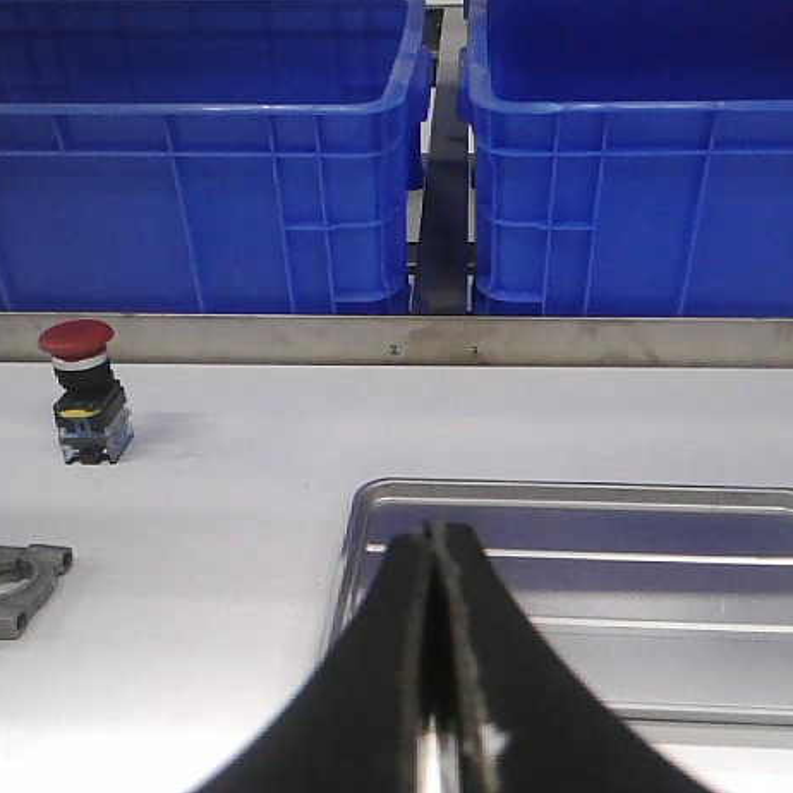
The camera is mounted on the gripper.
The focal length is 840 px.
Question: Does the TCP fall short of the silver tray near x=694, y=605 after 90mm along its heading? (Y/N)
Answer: Y

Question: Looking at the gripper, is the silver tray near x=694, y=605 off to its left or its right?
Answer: Right

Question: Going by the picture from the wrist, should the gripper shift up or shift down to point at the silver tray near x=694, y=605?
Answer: Down

